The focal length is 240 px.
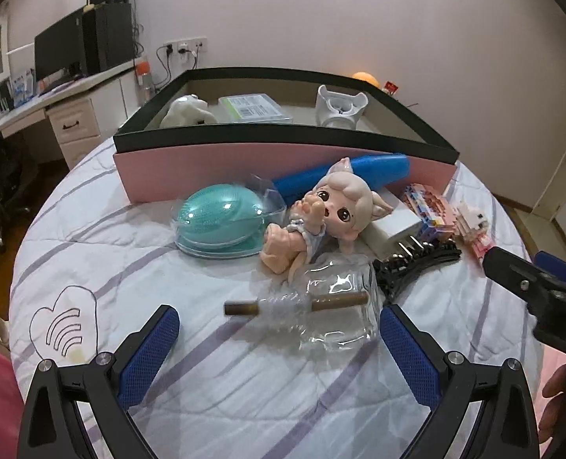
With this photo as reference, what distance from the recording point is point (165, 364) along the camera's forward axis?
0.092 metres

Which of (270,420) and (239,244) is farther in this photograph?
(239,244)

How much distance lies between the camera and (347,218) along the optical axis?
0.431ft

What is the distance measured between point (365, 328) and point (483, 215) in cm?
14.1

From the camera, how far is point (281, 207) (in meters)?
0.142

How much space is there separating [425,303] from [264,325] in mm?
102

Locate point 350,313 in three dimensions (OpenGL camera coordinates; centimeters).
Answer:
(3.4, -4.1, -11.2)

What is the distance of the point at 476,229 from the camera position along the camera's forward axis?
147mm

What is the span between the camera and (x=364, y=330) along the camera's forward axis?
11.2cm

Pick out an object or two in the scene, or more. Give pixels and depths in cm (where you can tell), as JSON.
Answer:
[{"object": "pig-eared doll", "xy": [321, 222], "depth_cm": 12.6}, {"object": "brown stick", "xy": [339, 301], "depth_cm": 10.9}, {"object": "clear case", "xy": [219, 222]}, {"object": "black hair clip", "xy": [416, 265], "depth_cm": 14.3}, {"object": "blue tube", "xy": [381, 167], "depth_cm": 15.1}]

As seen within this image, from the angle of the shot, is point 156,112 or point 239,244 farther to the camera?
point 156,112

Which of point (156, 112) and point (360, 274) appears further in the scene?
point (156, 112)

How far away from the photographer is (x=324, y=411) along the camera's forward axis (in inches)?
3.38

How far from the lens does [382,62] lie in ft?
3.331

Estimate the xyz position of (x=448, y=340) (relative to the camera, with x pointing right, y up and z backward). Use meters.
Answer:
(0.102, -0.067, -0.112)

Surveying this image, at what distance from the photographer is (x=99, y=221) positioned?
0.478ft

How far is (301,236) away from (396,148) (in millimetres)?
104

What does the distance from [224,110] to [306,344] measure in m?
0.215
